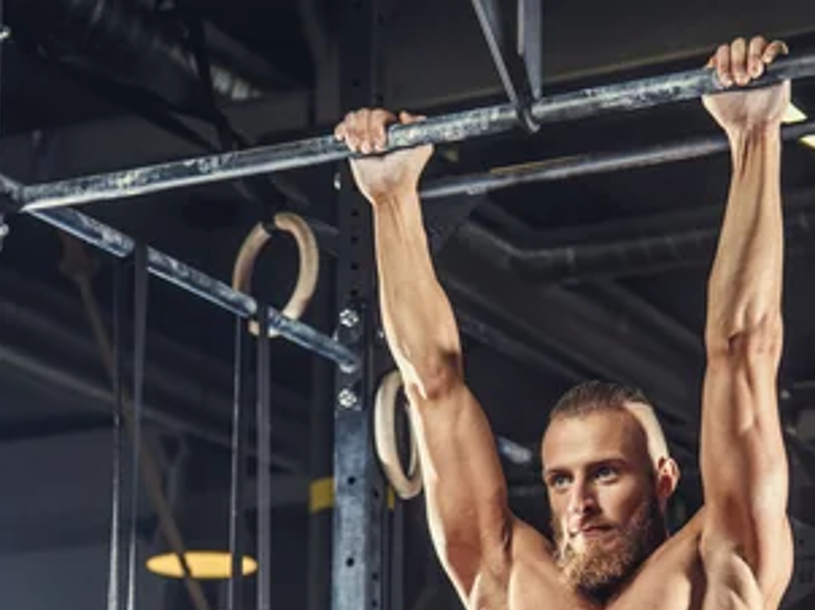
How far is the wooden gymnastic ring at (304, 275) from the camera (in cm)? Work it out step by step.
Opposite edges: (293, 212), (249, 294)
Actual size: about 19.8 cm
Size in pixels = sqrt((293 - 249)^2 + (294 - 212)^2) = 93 px
Focal length: about 2010 px
Depth = focal length * actual size / size in pixels = 2010 * 19.8 / 93 = 427.9 cm
